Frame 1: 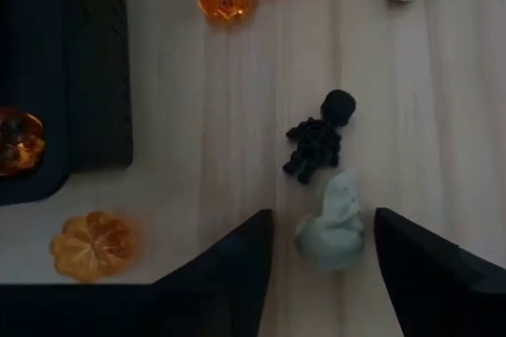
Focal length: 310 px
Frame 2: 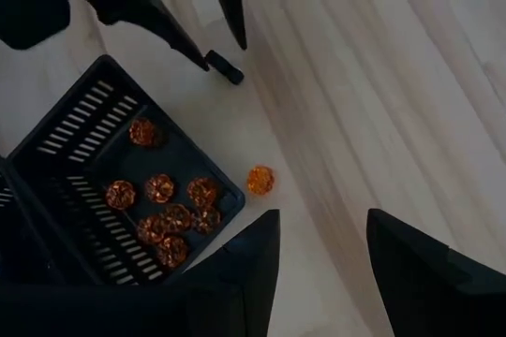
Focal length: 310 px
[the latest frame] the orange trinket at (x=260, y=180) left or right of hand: left
